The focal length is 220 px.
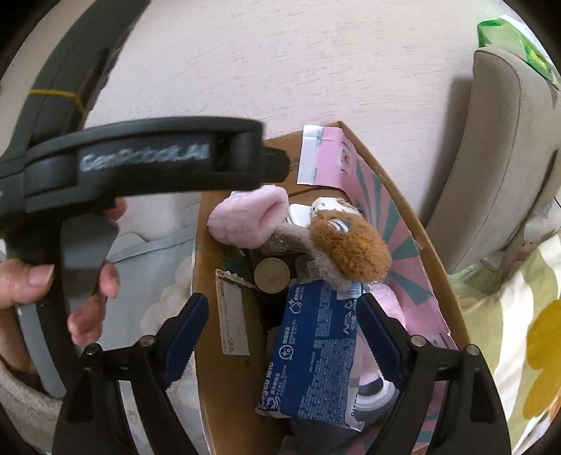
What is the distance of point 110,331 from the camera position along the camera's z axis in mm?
289

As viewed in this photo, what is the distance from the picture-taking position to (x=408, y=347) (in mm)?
66

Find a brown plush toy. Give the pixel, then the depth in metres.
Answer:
(346,252), 0.129 metres

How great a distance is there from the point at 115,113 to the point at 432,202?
64.4 cm

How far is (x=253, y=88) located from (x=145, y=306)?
1.204 ft

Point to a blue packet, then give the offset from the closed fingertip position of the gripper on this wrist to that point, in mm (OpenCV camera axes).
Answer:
[315, 350], offset (23, 42, 2)

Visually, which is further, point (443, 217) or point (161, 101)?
point (443, 217)

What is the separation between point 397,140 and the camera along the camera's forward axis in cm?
29.5

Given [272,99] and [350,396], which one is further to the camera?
[272,99]

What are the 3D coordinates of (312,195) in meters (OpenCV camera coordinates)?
(0.046, -0.057, 0.302)

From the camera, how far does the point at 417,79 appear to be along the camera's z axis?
0.207m

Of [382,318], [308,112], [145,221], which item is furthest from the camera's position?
[145,221]

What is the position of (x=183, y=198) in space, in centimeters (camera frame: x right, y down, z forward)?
(-16.2, -6.1, 33.4)

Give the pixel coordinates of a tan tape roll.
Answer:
(271, 280)

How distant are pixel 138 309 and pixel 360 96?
0.480 meters

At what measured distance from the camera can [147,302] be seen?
0.995ft

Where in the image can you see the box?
(403, 209)

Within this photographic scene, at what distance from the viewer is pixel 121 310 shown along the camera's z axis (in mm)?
309

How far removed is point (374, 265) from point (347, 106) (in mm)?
230

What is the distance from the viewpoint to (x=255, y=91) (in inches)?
8.58

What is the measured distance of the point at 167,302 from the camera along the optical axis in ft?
0.951
